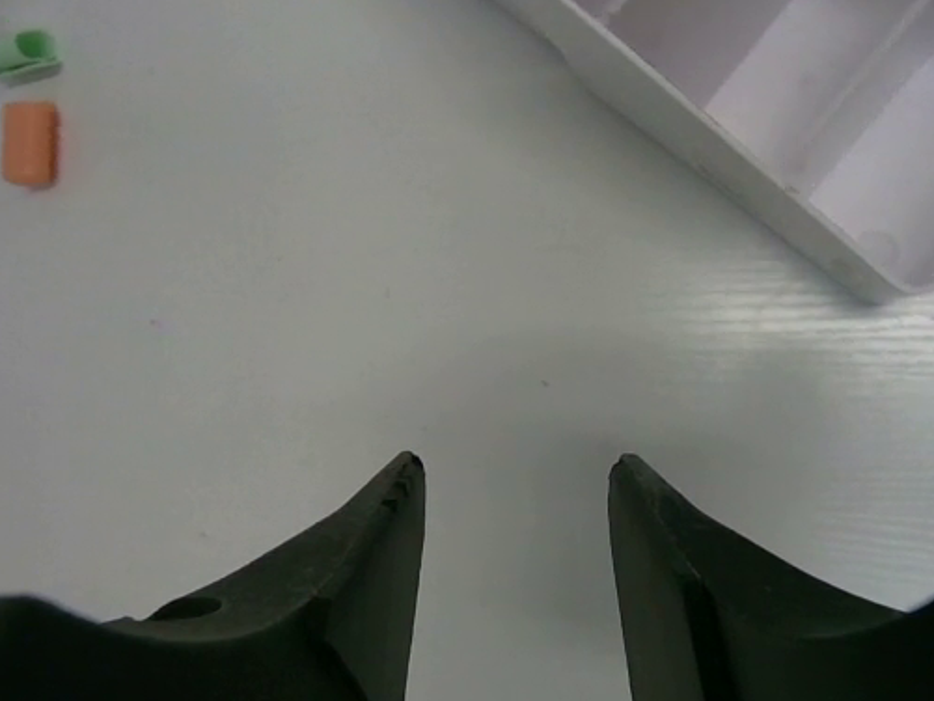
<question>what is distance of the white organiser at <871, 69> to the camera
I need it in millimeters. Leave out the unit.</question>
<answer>242</answer>
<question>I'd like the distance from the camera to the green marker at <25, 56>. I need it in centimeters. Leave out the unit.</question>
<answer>36.2</answer>
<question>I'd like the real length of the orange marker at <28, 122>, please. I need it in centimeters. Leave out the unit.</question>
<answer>4.1</answer>
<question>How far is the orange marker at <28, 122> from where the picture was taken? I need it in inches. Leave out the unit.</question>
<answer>14.1</answer>
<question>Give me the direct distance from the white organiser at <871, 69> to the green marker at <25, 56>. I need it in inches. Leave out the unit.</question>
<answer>15.3</answer>
